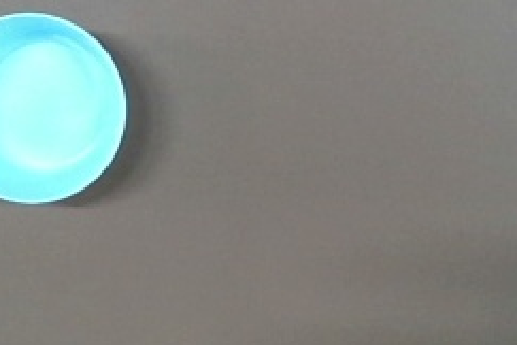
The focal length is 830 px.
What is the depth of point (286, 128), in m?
0.559
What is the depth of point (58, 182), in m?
0.545
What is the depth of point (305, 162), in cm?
56.1
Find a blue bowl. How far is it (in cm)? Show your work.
Position in the image: (30, 103)
Edges: (30, 13), (30, 203)
Size in pixels = 203 - 13 = 190 px
Actual size ≈ 12.2 cm
Distance from the camera = focal length × actual size / size in pixels = 830 × 12.2 / 190 = 53.3 cm
